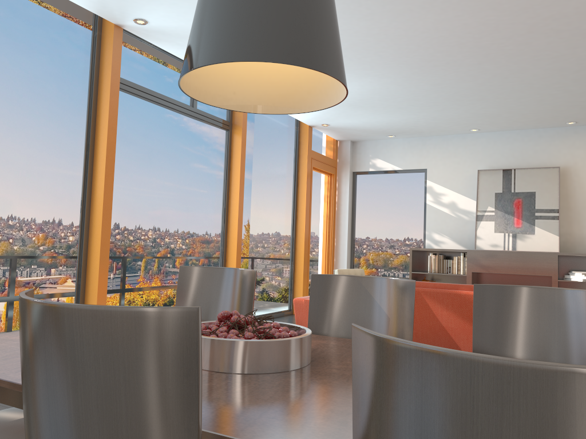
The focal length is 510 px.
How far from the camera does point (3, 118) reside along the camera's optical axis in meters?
4.07

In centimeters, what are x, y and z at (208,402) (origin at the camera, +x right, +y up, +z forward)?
(-20, -44, 118)

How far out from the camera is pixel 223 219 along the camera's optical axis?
6.68 meters

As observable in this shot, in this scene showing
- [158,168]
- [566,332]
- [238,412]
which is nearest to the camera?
[238,412]

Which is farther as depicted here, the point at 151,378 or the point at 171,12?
the point at 171,12

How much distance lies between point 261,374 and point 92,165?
3908 mm

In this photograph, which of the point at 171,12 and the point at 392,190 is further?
the point at 392,190

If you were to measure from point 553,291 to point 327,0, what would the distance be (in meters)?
1.36

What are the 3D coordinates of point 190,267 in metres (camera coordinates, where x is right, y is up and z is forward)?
(-0.54, -0.27, 2.67)

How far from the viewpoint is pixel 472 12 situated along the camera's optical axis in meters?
4.34

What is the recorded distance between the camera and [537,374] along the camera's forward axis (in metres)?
0.53

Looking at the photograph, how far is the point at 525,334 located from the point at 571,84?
516cm

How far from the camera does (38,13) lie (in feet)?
14.2

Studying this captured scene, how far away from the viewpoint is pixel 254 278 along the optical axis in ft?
7.99

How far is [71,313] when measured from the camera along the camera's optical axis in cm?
88

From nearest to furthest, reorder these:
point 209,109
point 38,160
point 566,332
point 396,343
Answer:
point 396,343, point 566,332, point 38,160, point 209,109

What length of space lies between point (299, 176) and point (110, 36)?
13.9ft

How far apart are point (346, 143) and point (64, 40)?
5.86 metres

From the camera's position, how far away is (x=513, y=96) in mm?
6571

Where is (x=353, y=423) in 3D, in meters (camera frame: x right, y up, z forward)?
(0.09, -0.32, 0.77)

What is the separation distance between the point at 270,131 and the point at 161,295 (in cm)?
324

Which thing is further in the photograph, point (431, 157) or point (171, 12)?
point (431, 157)

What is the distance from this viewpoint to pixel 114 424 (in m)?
0.88
